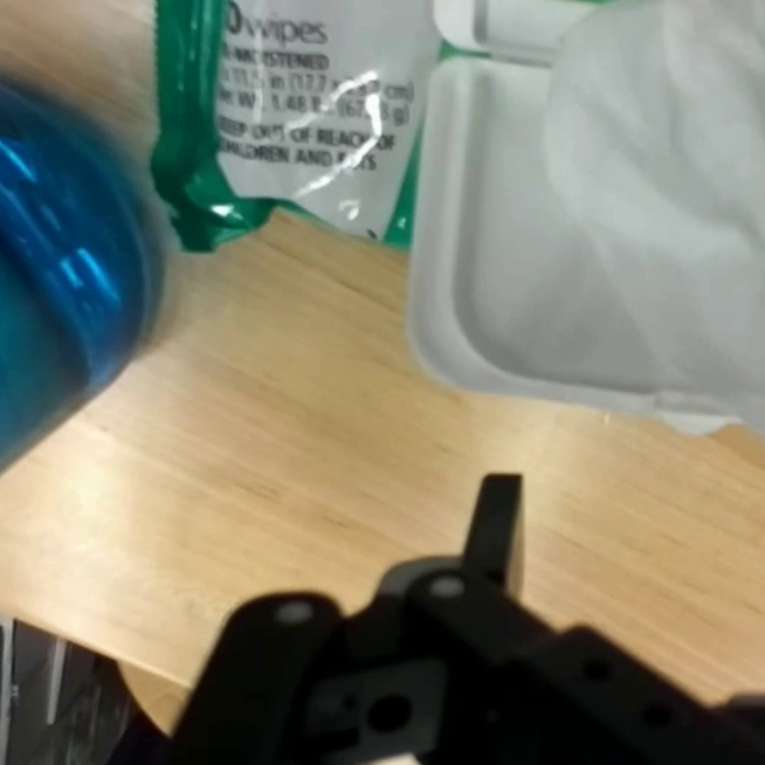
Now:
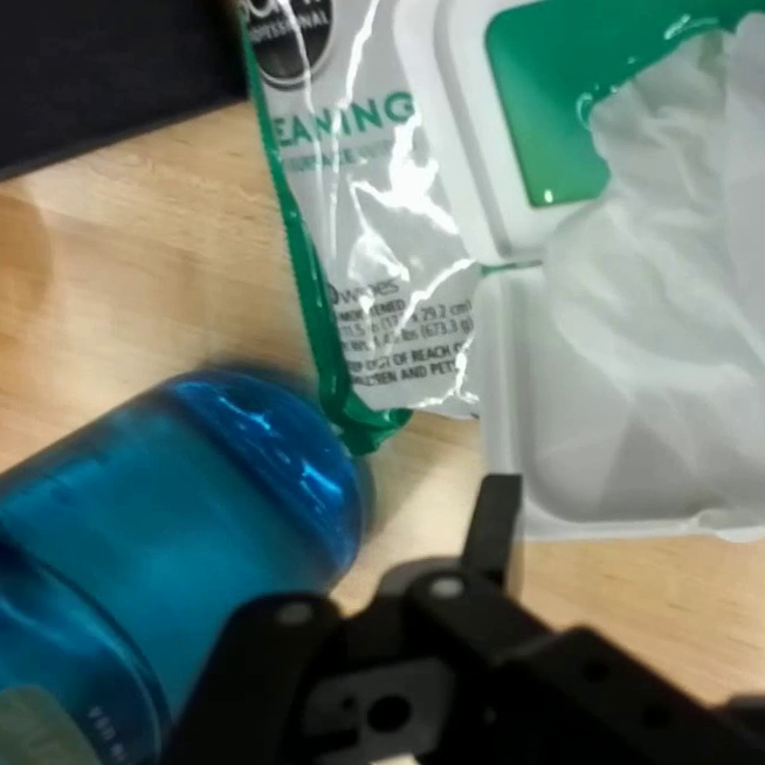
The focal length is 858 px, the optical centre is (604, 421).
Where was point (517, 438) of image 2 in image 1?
[458, 267]
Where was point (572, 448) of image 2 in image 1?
[518, 289]
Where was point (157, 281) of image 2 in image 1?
out of view
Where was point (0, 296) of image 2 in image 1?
out of view
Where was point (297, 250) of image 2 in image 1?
out of view
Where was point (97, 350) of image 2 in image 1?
out of view
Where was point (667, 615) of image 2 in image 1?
hidden
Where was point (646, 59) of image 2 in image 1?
out of view
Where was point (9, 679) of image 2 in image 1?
out of view
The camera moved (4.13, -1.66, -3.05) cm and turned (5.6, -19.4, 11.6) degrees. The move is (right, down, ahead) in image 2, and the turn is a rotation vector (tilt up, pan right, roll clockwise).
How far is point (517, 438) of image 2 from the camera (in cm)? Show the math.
In image 1: (458, 267)
Lens distortion: small
Without the rotation = (458, 267) rotated by (-5.6, 19.4, -11.6) degrees = (730, 356)
Parallax in x = 730 - 517 = 213 px
Pixels from centre = 730 - 604 = 126 px
Depth = (focal length × move right - pixels from centre × move ahead) / parallax = (858 × 4.13 - 126 × (-3.05)) / 213 = (3543.54 - (-384.3)) / 213 = 3927.84 / 213 = 18.4 cm
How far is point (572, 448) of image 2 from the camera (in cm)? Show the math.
In image 1: (518, 289)
Lens distortion: small
Without the rotation = (518, 289) rotated by (-5.6, 19.4, -11.6) degrees = (793, 363)
Parallax in x = 793 - 572 = 221 px
Pixels from centre = 793 - 604 = 189 px
Depth = (focal length × move right - pixels from centre × move ahead) / parallax = (858 × 4.13 - 189 × (-3.05)) / 221 = (3543.54 - (-576.45)) / 221 = 4119.99 / 221 = 18.6 cm
